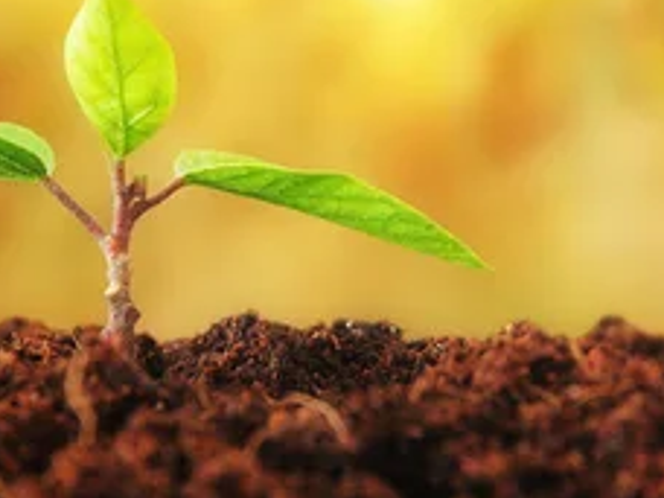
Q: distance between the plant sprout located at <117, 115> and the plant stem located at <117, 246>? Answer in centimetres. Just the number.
2.1
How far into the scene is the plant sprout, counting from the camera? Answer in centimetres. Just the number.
38.0
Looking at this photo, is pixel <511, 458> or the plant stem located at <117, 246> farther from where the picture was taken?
plant stem located at <117, 246>
